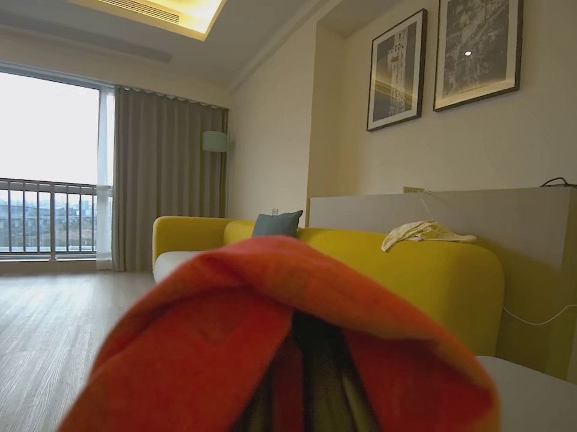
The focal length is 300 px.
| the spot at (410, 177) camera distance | 1.6 m |
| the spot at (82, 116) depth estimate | 2.9 m |
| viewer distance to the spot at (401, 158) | 1.6 m |
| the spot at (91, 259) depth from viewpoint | 2.9 m |
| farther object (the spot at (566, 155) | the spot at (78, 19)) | the spot at (78, 19) |
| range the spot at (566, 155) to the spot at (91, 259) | 3.6 m |
